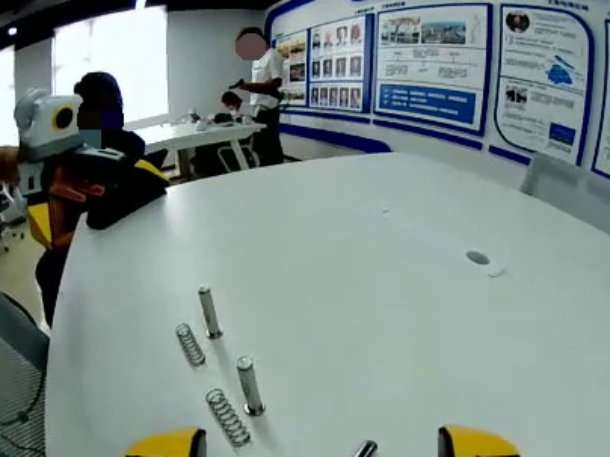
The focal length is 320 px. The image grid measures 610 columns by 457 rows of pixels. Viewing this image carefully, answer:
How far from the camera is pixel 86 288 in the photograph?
385 millimetres

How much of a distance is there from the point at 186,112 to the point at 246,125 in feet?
8.39

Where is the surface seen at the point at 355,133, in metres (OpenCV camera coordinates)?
(0.510, -1.007, 3.207)

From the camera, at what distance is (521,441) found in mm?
167

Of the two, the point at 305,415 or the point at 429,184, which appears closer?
the point at 305,415

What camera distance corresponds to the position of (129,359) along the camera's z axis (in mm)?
265

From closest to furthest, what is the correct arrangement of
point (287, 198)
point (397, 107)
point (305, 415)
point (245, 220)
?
point (305, 415) → point (245, 220) → point (287, 198) → point (397, 107)

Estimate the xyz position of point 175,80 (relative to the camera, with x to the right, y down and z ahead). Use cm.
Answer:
(-185.2, -220.0, 399.5)

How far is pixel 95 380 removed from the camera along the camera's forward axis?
236mm

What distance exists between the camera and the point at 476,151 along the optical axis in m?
2.07

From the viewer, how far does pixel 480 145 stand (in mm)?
2027

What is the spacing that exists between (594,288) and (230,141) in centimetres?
225.6

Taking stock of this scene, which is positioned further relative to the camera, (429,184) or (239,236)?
(429,184)

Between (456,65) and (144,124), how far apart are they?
12.878ft

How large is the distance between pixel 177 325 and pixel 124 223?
40.0 cm

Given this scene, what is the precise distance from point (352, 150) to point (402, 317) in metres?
3.16

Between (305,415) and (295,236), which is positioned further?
(295,236)

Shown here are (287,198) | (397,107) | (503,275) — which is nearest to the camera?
(503,275)

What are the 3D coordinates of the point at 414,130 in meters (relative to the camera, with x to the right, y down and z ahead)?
(0.915, -0.872, 2.543)

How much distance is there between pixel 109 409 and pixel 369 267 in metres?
0.35

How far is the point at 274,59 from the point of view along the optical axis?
8.221ft

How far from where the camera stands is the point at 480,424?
0.626 feet

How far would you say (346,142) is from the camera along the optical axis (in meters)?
3.38
